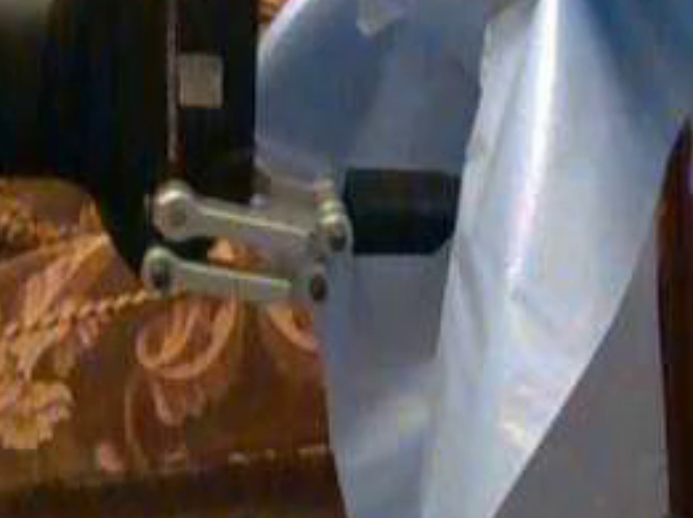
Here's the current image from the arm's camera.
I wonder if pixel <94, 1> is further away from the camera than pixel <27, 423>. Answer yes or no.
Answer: no
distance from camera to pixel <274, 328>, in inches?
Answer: Maybe 39.4 in.
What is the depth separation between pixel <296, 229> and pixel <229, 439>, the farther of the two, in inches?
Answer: It's 30.9 in deeper.
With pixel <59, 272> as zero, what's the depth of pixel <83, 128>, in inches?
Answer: Something like -34.6 in.
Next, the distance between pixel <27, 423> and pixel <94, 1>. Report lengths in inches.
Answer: Around 36.8 in.
